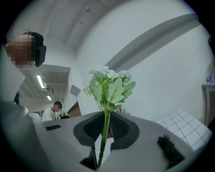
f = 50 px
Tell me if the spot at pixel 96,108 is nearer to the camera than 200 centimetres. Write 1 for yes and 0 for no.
1

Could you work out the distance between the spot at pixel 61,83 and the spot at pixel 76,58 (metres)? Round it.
Best guess: 2.37 metres.

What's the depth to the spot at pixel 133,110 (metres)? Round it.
I'd say 0.50 metres.

